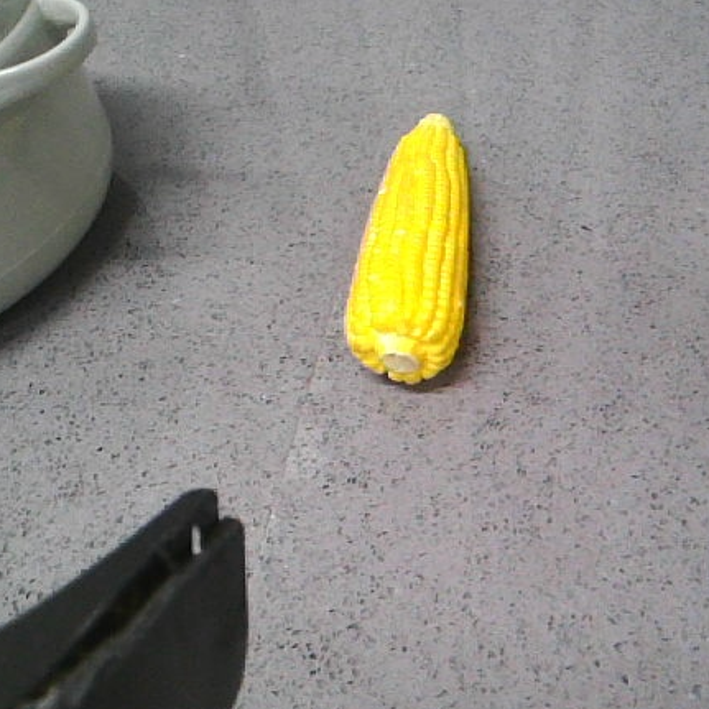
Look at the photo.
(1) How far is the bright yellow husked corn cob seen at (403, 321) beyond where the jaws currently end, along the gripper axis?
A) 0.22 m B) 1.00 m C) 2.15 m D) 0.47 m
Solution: A) 0.22 m
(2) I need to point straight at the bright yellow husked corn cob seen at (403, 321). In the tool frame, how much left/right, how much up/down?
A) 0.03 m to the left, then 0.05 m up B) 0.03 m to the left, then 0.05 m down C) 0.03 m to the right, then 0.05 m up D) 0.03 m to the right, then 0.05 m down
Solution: B) 0.03 m to the left, then 0.05 m down
